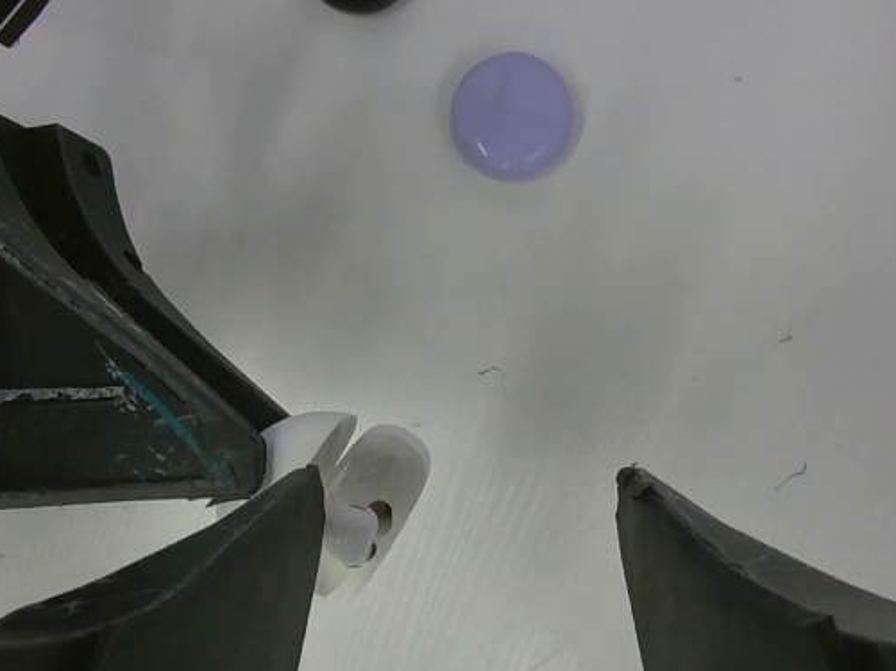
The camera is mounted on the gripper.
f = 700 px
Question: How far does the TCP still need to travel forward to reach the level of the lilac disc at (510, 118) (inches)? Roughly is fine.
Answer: 7in

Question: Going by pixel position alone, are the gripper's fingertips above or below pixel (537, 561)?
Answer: above

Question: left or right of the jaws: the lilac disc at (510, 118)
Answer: right

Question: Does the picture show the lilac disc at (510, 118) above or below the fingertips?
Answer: above

